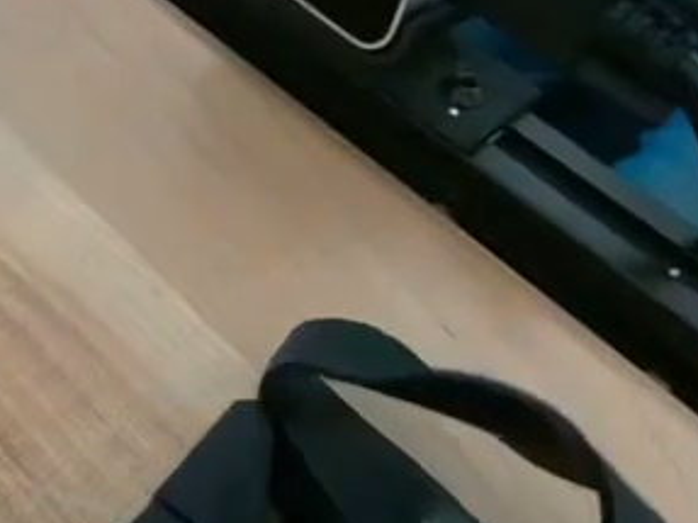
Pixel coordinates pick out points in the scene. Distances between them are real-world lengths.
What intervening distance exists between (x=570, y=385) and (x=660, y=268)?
0.026m

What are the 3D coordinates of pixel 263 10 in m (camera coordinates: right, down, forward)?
(-0.017, -0.049, 0.156)

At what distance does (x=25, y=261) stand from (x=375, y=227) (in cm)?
6.1

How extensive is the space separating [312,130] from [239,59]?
0.077 feet

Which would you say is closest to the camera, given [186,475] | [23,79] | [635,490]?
[186,475]

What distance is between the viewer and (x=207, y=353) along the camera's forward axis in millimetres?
122

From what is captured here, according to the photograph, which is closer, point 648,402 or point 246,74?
point 648,402

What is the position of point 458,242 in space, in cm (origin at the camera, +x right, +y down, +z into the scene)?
(1.9, -0.3, 14.7)

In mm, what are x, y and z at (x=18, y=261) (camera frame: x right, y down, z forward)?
(-55, 0, 123)

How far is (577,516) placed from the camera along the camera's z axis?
0.396 ft

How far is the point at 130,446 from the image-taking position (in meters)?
0.110

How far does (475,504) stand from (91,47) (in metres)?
0.112

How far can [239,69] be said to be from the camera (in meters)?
0.161

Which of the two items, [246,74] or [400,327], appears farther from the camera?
[246,74]

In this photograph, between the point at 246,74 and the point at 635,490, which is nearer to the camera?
the point at 635,490

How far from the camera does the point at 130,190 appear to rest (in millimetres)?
137

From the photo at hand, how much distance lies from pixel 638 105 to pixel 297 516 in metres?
0.092

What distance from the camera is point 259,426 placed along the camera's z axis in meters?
0.094

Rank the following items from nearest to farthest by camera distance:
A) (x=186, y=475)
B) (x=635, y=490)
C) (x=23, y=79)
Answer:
1. (x=186, y=475)
2. (x=635, y=490)
3. (x=23, y=79)

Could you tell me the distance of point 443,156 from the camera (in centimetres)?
14.7

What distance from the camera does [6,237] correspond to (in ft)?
0.412

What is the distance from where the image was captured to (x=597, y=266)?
14.1 centimetres

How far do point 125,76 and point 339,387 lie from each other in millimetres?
76
